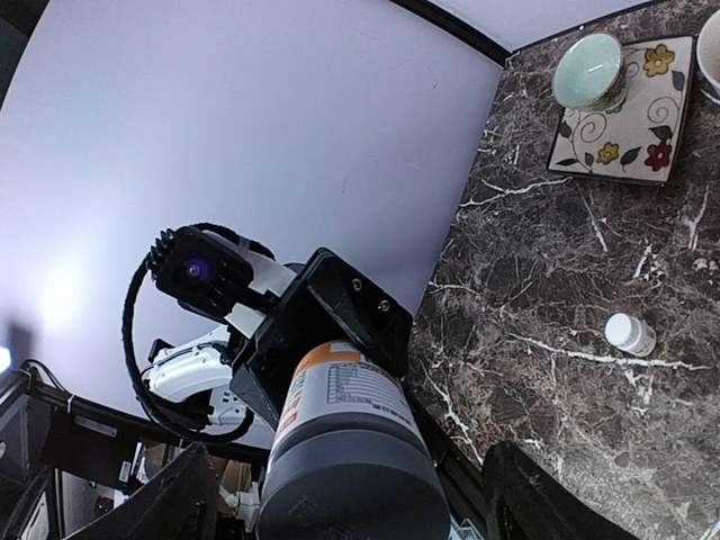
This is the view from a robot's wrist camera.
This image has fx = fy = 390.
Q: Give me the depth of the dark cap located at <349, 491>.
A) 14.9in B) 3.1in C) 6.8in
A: B) 3.1in
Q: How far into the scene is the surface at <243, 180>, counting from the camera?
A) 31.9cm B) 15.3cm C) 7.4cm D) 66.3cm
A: D) 66.3cm
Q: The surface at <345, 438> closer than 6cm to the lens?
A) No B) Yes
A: A) No
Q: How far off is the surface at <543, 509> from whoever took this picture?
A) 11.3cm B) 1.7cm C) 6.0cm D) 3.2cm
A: C) 6.0cm
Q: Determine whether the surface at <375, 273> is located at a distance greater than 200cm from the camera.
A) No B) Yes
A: A) No
